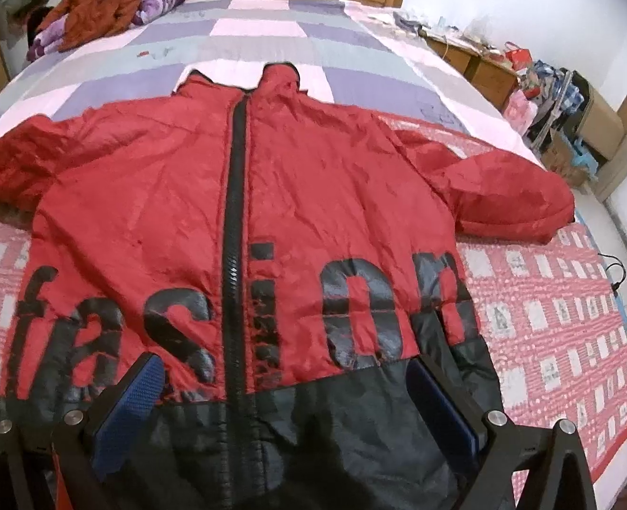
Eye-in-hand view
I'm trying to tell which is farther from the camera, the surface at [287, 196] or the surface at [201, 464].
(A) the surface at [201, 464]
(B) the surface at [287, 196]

B

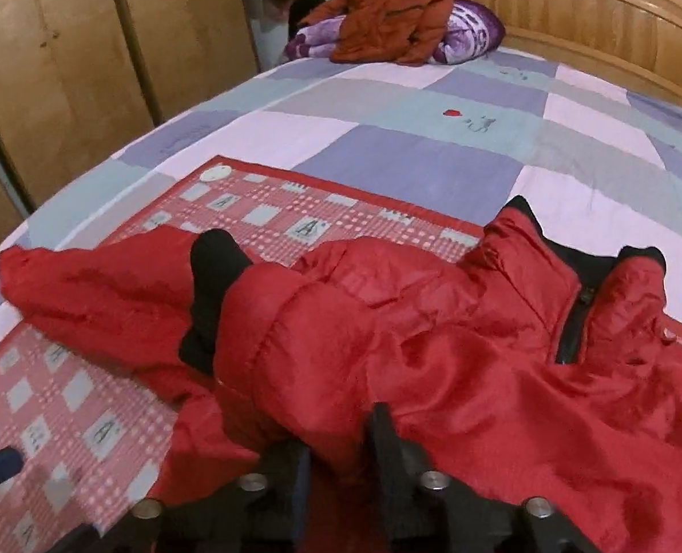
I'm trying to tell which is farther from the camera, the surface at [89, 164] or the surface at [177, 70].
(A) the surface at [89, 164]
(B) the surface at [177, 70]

B

